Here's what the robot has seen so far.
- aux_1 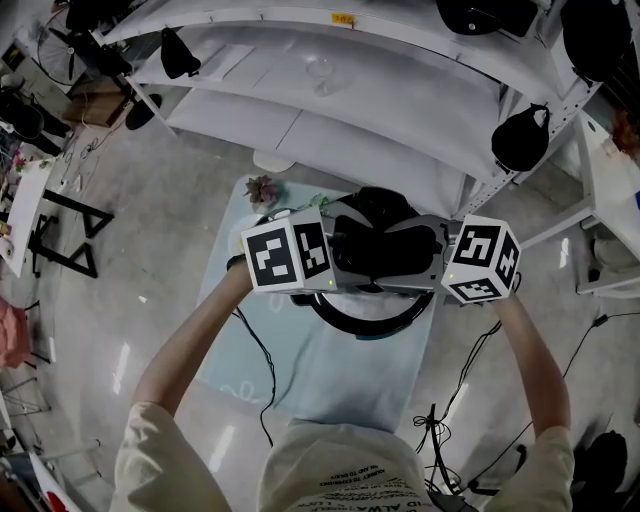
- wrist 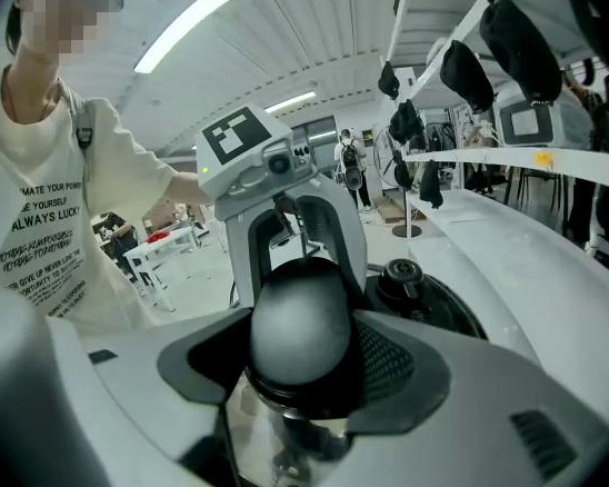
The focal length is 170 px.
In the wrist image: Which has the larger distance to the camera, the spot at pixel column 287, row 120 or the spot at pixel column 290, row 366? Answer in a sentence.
The spot at pixel column 287, row 120 is further.
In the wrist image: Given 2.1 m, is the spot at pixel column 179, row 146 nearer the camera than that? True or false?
False.
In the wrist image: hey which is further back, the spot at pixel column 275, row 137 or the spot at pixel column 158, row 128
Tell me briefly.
Farther: the spot at pixel column 158, row 128
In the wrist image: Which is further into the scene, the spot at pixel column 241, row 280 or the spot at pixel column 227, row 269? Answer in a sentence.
The spot at pixel column 227, row 269 is deeper.
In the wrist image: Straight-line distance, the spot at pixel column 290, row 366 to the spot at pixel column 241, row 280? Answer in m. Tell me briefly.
Estimated: 0.08 m.
